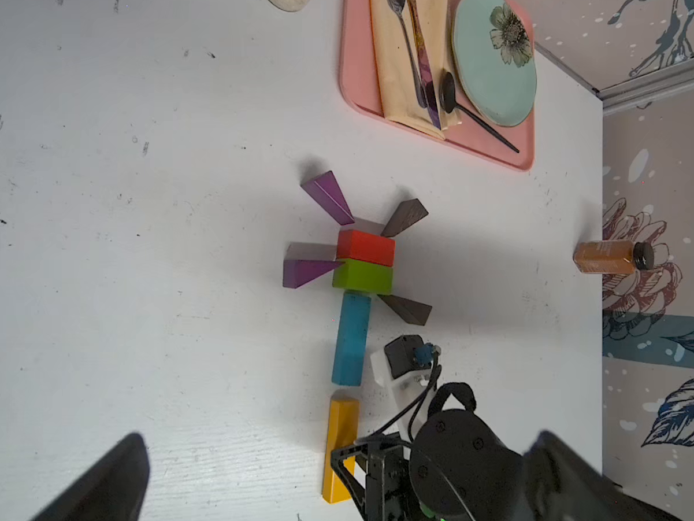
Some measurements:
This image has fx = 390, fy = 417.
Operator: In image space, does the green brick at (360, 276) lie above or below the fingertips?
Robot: above
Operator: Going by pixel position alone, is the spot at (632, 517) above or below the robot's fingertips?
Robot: below
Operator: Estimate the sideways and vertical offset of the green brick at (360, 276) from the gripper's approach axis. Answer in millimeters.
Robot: right 25; down 143
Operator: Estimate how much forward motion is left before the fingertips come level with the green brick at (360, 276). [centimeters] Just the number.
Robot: 28.9
